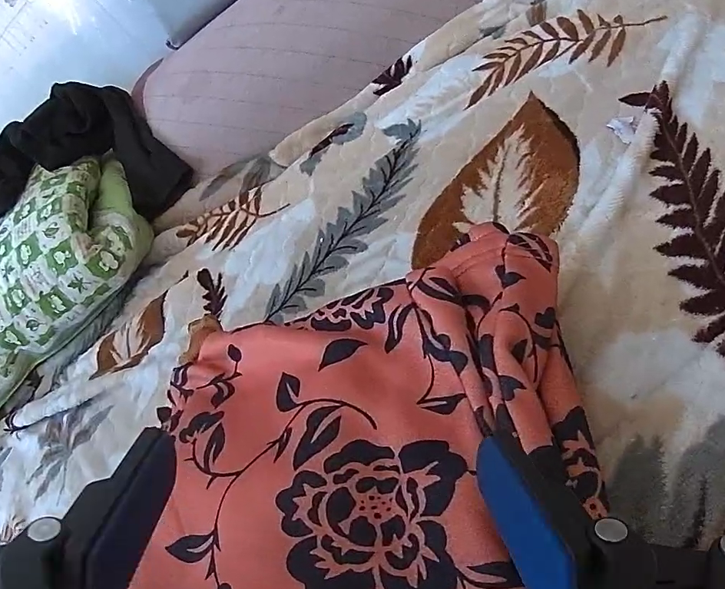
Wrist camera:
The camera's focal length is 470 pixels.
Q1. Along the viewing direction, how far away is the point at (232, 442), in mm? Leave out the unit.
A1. 212

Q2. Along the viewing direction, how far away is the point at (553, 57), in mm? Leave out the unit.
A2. 350

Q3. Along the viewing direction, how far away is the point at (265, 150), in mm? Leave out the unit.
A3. 541

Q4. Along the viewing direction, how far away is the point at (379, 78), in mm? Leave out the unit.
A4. 495

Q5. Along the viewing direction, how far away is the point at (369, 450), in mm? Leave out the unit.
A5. 177

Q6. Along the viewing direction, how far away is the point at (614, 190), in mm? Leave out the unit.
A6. 232

